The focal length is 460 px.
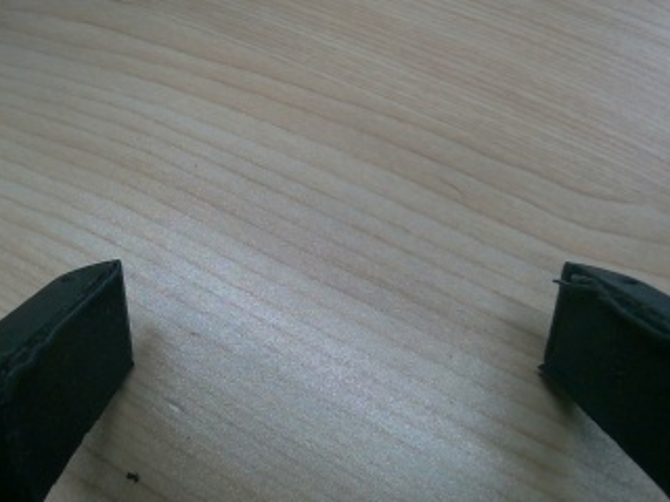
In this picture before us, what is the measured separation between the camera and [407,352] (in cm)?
10.0

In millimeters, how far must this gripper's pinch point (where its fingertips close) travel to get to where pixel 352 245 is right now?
9

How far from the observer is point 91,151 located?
0.12 m

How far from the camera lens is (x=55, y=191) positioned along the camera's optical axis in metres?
0.11

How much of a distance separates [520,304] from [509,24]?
0.10 meters

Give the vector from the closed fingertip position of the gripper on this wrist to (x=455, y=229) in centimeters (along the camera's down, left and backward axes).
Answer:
(-1.2, -3.0, -0.2)

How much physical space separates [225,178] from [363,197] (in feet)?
0.12

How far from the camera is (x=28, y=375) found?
0.177 feet

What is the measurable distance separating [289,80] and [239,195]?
0.140ft

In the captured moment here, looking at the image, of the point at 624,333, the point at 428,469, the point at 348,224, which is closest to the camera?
the point at 624,333

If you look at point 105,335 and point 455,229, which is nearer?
point 105,335

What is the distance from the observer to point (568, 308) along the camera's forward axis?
0.264ft

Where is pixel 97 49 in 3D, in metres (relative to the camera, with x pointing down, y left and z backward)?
(-0.063, 0.074, -0.136)

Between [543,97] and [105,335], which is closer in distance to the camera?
[105,335]

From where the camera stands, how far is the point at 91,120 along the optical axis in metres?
0.12

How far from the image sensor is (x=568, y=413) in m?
0.10

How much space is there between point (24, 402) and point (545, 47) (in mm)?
162

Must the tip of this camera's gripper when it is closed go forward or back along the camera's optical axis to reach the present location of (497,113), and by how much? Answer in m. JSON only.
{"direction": "forward", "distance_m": 0.020}

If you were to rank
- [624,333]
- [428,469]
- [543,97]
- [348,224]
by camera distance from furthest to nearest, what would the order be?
[543,97], [348,224], [428,469], [624,333]

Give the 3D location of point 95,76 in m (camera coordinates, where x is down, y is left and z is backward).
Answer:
(-0.053, 0.072, -0.131)

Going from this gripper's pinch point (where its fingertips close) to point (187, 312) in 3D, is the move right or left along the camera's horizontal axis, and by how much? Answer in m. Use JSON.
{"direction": "left", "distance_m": 0.032}

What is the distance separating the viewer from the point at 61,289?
0.07 m

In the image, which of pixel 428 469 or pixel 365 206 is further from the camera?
pixel 365 206

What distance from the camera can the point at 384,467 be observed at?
0.292 feet

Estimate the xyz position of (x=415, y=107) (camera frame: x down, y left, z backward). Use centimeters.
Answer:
(-4.1, -2.3, -13.2)

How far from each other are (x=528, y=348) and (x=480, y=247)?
2.5cm
